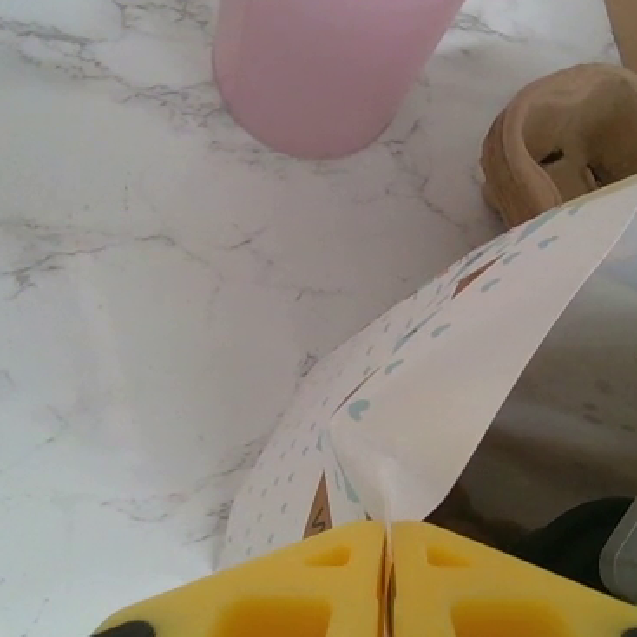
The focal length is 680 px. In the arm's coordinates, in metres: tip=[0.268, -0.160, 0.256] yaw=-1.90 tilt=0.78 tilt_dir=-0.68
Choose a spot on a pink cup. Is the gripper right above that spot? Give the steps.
Pink cup: pixel (334, 18)
Where the gripper would land: (227, 511)
Gap right in the picture ≈ 0.019 m
Gap up in the picture ≈ 0.187 m
Picture right, in the arm's axes = (cos(yaw), sin(yaw)) = (cos(-1.90), sin(-1.90)) = (-0.323, -0.946)
Picture up, in the arm's axes = (-sin(yaw), cos(yaw)) = (0.946, -0.323)
Move = gap right * picture right + gap up * picture up = 0.019 * (-0.323, -0.946) + 0.187 * (0.946, -0.323) = (0.171, -0.078) m
Target = tip + move = (0.268, -0.160) + (0.171, -0.078) = (0.439, -0.238) m
Distance to move = sqrt(0.171^2 + (-0.078)^2) = 0.188 m
Lined up (within 0.02 m)? 0.188 >= 0.02, so no
